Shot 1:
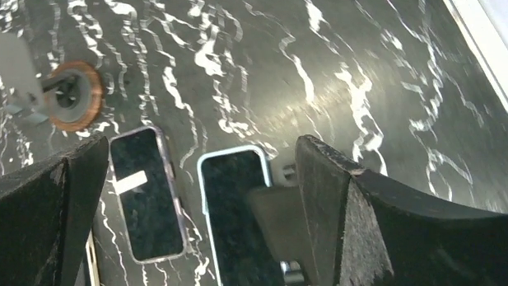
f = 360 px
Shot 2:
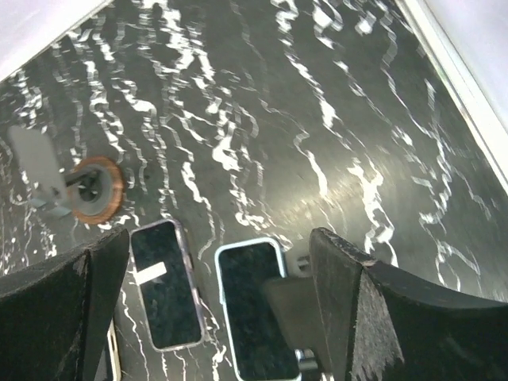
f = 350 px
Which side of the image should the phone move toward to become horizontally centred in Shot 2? Right.
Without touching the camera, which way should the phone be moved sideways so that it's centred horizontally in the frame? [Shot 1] Right.
